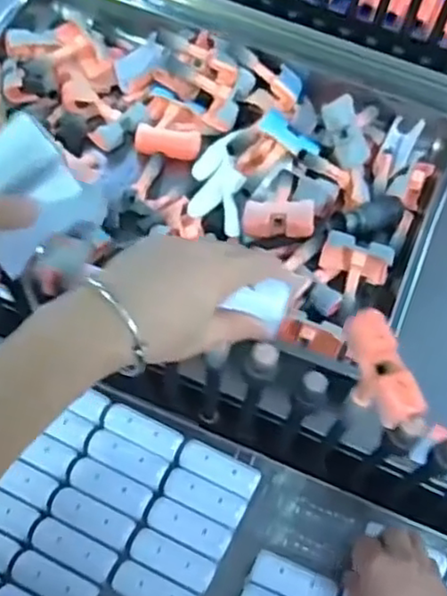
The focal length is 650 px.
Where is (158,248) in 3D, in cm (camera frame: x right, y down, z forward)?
(-3.8, -2.6, 37.6)

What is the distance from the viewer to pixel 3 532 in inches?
20.85

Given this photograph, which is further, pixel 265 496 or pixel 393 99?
pixel 393 99

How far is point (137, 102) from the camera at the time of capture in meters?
0.856

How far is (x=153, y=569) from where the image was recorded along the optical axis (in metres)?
0.527

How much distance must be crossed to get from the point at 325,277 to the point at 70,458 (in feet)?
1.111

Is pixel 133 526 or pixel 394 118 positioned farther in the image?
pixel 394 118

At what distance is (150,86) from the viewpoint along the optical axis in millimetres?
861

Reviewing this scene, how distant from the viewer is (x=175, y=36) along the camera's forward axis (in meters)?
0.906

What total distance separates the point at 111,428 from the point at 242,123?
1.392ft

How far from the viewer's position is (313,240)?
737 mm

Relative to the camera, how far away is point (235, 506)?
1.834 feet

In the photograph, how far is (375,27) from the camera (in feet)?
3.066

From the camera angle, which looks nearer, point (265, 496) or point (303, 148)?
point (265, 496)

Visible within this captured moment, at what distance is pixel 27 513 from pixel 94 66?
55.6 cm

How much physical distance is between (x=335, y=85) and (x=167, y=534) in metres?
0.610

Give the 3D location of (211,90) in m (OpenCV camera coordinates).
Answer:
(-0.016, -0.246, 0.841)

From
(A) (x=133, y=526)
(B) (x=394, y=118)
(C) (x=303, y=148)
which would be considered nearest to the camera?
(A) (x=133, y=526)

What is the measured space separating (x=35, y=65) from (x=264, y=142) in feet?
0.968

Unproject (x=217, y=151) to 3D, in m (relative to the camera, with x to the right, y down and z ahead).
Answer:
(-0.008, -0.168, 0.805)

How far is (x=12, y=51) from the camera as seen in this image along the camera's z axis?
84.1 cm

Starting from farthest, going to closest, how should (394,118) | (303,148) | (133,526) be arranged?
1. (394,118)
2. (303,148)
3. (133,526)

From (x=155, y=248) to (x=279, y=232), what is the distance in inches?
14.57
